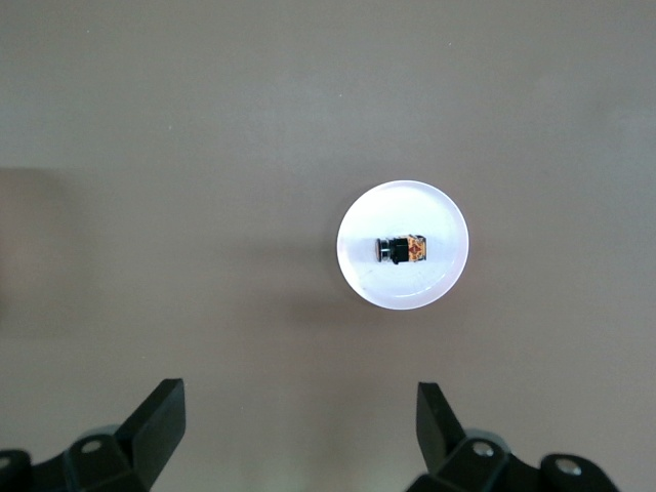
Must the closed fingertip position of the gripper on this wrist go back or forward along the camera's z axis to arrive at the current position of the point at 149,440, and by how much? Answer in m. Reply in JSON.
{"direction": "back", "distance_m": 0.044}

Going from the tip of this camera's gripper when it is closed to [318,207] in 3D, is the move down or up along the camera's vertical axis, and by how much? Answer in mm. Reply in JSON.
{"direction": "up", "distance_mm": 117}

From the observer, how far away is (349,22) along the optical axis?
20.62 inches

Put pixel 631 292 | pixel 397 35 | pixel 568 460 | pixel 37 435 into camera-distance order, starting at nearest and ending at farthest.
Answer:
pixel 568 460 → pixel 397 35 → pixel 631 292 → pixel 37 435

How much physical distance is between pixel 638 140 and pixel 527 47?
20.3 centimetres

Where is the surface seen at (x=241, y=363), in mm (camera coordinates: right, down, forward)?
(-137, 179, 611)

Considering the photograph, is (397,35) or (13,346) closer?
(397,35)

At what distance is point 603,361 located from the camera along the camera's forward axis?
1.971ft

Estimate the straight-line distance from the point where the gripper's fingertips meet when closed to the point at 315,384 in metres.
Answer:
0.48

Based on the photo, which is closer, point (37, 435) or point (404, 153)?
point (404, 153)

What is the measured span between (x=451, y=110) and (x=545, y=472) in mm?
520

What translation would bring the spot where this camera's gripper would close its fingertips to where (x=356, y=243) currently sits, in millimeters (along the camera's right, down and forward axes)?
(48, -66, 407)

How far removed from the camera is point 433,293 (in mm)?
575

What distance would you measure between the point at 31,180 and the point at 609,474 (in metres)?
0.99

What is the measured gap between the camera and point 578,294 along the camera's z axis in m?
0.58

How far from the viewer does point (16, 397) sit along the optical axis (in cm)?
62.7

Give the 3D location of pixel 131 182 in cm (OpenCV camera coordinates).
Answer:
(-28.5, -9.3, 56.5)

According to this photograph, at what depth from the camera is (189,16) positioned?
526 millimetres

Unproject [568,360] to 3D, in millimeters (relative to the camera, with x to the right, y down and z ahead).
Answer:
(364, 172, 602)

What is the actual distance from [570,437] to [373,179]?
0.51 metres

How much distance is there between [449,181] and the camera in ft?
1.83

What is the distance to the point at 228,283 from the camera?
589 millimetres

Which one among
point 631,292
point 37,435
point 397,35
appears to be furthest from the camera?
point 37,435

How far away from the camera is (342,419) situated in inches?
24.64

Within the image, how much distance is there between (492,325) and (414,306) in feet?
0.42

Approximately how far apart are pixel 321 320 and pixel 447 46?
1.380 feet

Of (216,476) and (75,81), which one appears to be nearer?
(75,81)
